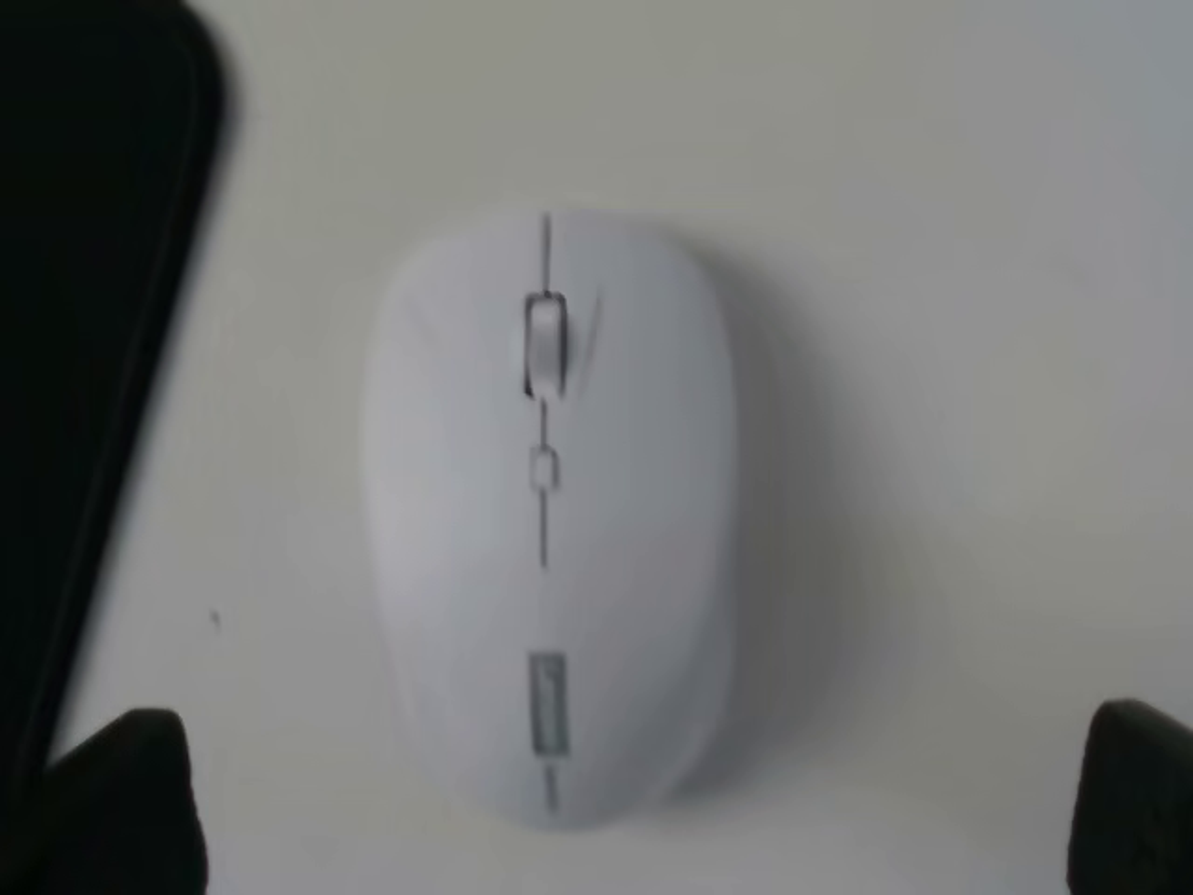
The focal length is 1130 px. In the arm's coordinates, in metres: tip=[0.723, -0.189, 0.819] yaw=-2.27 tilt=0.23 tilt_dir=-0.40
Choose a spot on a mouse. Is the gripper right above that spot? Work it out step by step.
Mouse: pixel (582, 633)
Spot straight below the gripper: (630, 555)
Offset right in the picture ≈ -0.007 m
Offset up in the picture ≈ -0.013 m
Picture right, in the arm's axes = (cos(yaw), sin(yaw)) = (cos(-2.27), sin(-2.27)) = (-0.644, -0.765)
Picture up, in the arm's axes = (-sin(yaw), cos(yaw)) = (0.765, -0.644)
Move = offset right × picture right + offset up × picture up = -0.007 × (-0.644, -0.765) + (-0.013) × (0.765, -0.644) = (-0.005, 0.014) m
Target = tip + move = (0.723, -0.189) + (-0.005, 0.014) = (0.718, -0.175) m
Distance to move = √((-0.005)² + 0.014²) = 0.015 m
Lined up (within 0.02 m)? 0.015 < 0.02, so yes
